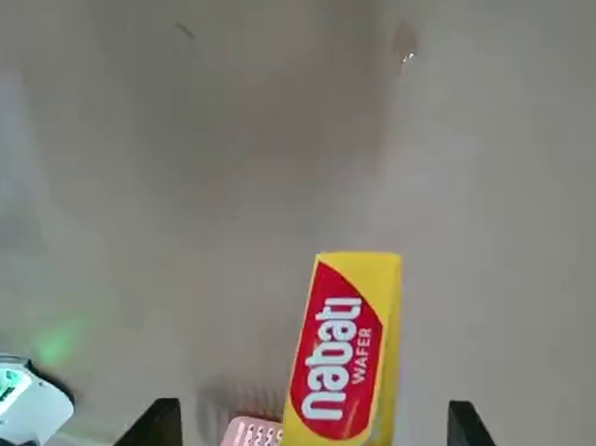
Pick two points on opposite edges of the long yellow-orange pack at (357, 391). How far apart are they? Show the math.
Real span ≈ 4.6 cm
Endpoints: (289, 388), (395, 394)
Span in pixels = √((395 − 289)² + (394 − 388)²) = 106 px
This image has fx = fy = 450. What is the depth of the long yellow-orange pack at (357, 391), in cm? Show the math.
Depth = focal length × real span ÷ span in pixels = 450 × 4.6 ÷ 106 = 19.5 cm
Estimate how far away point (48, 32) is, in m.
0.428
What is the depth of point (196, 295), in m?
0.624
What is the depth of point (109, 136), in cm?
48.9
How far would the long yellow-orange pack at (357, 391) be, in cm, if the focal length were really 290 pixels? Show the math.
Depth = focal length × real span ÷ span in pixels = 290 × 4.6 ÷ 106 = 12.6 cm
